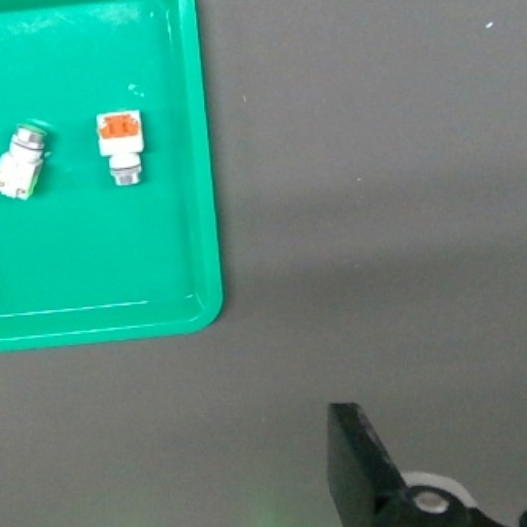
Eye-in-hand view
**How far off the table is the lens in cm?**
56.4 cm

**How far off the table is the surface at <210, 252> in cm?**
2.6 cm

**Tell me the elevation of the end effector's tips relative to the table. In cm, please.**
42.2 cm

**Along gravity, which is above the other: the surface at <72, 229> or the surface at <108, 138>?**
the surface at <108, 138>

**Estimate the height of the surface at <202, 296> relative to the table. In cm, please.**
2.3 cm

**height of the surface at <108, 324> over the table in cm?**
2.2 cm

